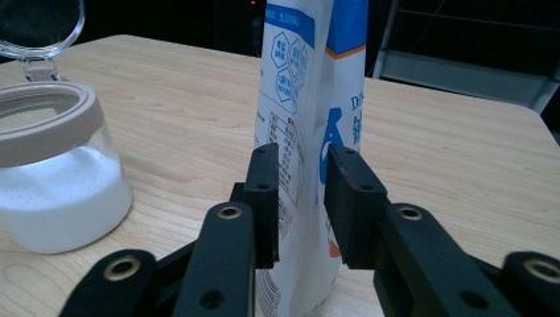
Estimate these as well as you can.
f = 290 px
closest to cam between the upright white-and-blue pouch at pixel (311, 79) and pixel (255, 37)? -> the upright white-and-blue pouch at pixel (311, 79)
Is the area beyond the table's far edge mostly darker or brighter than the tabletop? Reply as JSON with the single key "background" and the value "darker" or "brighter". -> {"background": "darker"}
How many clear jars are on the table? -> Just one
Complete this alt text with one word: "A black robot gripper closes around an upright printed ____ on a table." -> pouch
